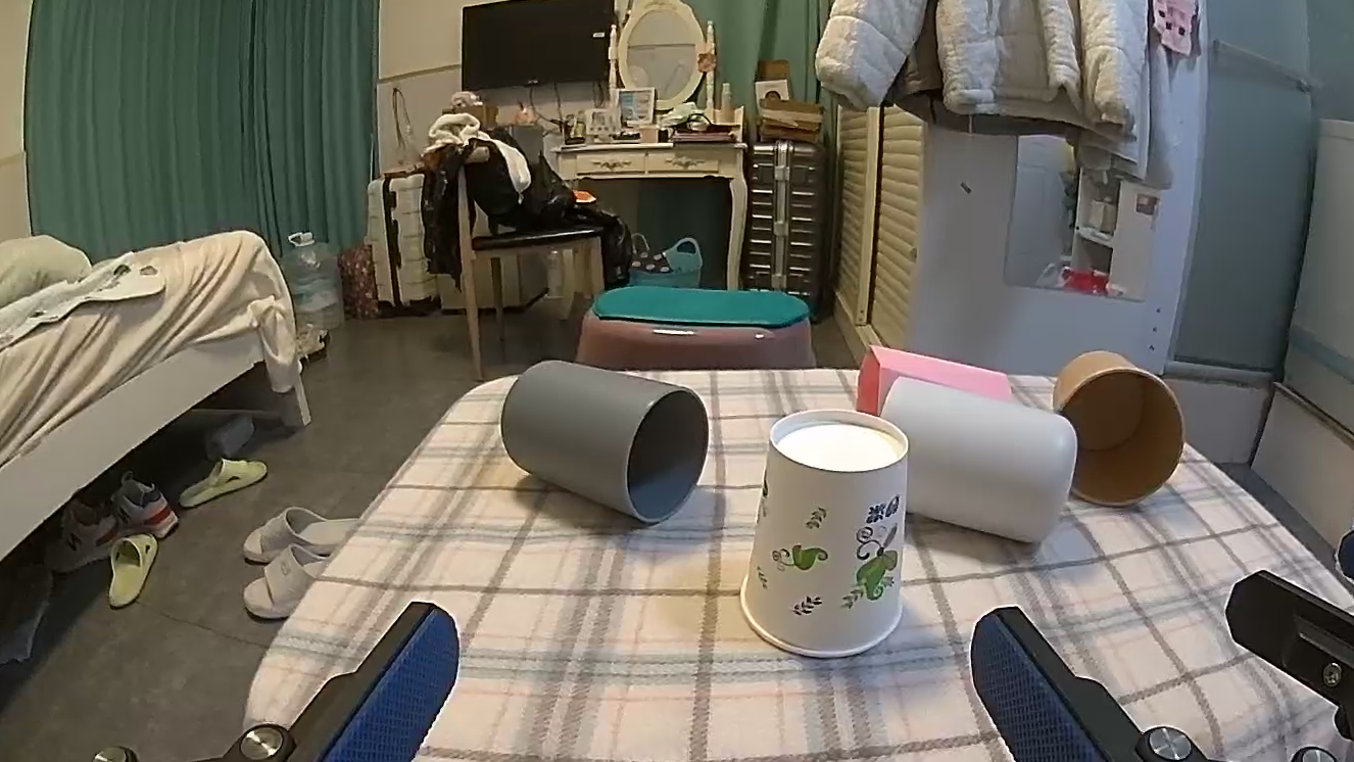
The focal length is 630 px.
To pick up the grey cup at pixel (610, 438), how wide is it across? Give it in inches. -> 2.7 inches
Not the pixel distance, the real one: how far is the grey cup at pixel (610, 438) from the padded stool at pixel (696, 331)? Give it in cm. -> 53.4 centimetres
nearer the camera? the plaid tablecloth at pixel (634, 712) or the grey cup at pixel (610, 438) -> the plaid tablecloth
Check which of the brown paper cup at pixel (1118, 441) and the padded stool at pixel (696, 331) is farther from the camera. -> the padded stool
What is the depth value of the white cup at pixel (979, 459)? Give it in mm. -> 287 millimetres
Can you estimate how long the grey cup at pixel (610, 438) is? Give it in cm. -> 11.8 centimetres
